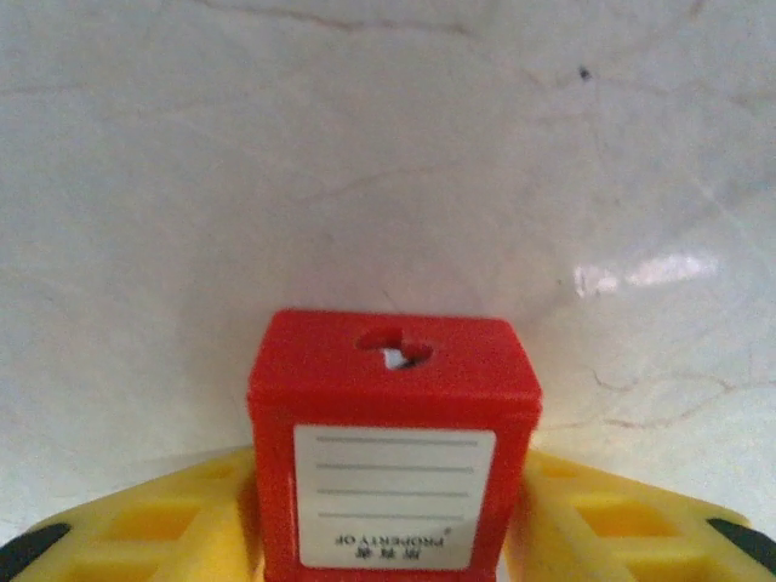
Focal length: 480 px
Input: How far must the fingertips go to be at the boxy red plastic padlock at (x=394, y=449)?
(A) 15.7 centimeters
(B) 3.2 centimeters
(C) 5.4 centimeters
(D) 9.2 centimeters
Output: (B) 3.2 centimeters
